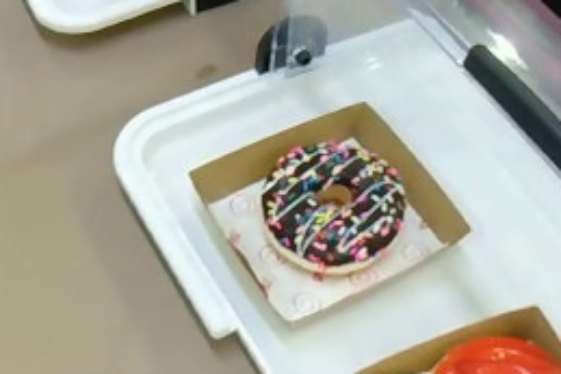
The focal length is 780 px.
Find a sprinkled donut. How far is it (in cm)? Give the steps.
Location: (332, 195)
Endpoints: (263, 208), (406, 208)
Span in pixels = 406 − 263 = 143 px
Physical span ≈ 9.1 cm
Distance = focal length × physical span ÷ span in pixels = 780 × 9.1 ÷ 143 = 49.6 cm
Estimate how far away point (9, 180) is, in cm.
52.4
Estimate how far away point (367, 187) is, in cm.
50.6
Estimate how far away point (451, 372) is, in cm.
44.6
